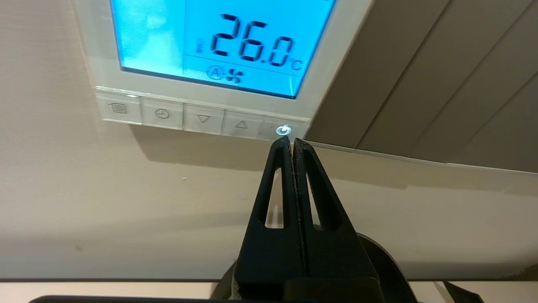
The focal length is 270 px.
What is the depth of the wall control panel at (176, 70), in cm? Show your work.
Actual size ≈ 8.8 cm
Endpoints: (88, 70), (338, 70)
Apparent size = 338 - 88 = 250 px
Depth = focal length × actual size / apparent size = 270 × 8.8 / 250 = 9.5 cm
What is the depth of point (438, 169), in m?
0.182
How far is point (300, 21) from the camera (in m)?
0.087
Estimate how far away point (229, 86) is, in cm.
10.2
